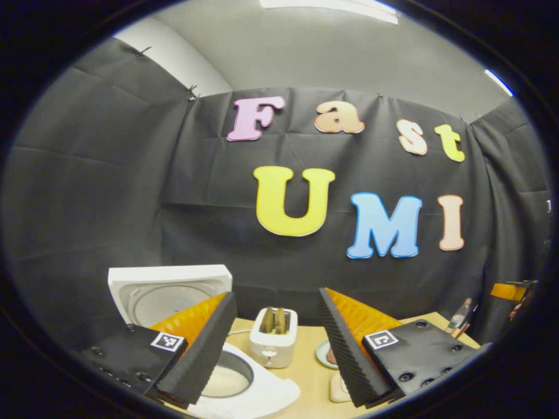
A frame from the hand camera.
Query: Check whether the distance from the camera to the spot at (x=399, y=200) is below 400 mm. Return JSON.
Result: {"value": false}
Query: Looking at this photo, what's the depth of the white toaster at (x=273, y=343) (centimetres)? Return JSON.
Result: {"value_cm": 39.0}
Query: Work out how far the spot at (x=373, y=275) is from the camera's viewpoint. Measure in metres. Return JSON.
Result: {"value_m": 0.689}
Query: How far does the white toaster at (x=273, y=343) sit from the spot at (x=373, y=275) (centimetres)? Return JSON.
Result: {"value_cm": 53.0}
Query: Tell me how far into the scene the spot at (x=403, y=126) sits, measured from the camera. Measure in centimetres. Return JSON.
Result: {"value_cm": 71.2}
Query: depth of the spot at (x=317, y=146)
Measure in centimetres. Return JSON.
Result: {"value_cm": 80.9}
